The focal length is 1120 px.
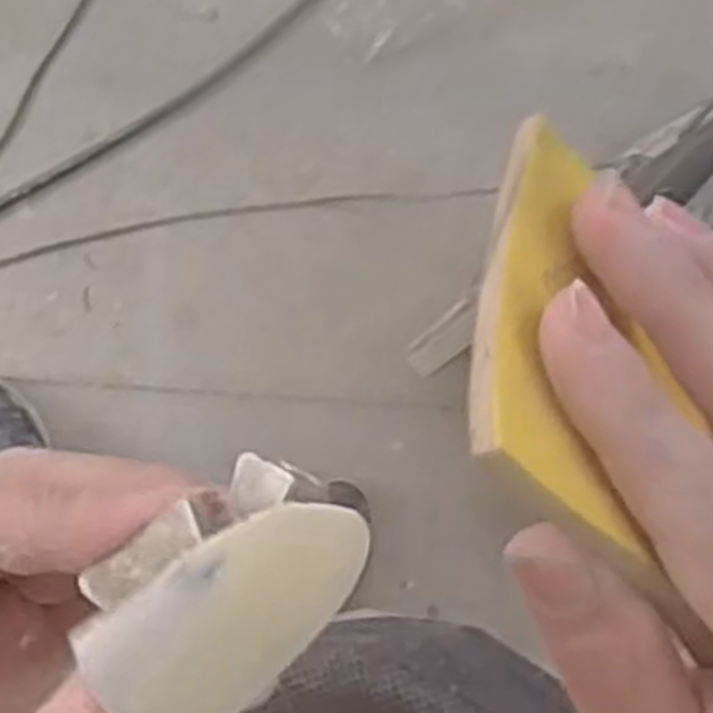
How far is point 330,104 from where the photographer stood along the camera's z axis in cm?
136.5

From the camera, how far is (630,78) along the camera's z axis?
4.424 ft

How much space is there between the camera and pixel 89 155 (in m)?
1.301

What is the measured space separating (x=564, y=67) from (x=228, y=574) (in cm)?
126.6

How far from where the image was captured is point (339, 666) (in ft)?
1.530

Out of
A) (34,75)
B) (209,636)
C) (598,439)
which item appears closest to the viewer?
(209,636)

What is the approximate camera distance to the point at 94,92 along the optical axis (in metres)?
1.303

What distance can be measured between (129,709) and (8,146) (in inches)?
48.28

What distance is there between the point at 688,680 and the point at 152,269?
1.143 m

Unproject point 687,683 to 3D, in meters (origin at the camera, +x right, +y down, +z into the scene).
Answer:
(0.062, 0.062, 0.215)

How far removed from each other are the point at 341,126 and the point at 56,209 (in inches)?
14.01

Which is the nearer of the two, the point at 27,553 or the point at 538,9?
the point at 27,553

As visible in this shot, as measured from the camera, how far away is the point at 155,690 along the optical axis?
0.172m

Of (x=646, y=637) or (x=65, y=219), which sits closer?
(x=646, y=637)

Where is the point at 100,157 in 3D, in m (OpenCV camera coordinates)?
(-0.300, -0.233, 1.305)

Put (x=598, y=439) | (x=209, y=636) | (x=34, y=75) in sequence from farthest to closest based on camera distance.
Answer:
(x=34, y=75) → (x=598, y=439) → (x=209, y=636)

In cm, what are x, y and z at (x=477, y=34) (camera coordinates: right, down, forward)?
(14.1, -38.0, 134.1)

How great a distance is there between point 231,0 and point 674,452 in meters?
1.231

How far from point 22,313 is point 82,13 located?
0.357m

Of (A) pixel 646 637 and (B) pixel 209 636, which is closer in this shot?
(B) pixel 209 636

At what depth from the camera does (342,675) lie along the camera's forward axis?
46.5cm

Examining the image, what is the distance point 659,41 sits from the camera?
1.353m

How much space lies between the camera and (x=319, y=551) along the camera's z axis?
17.5 centimetres
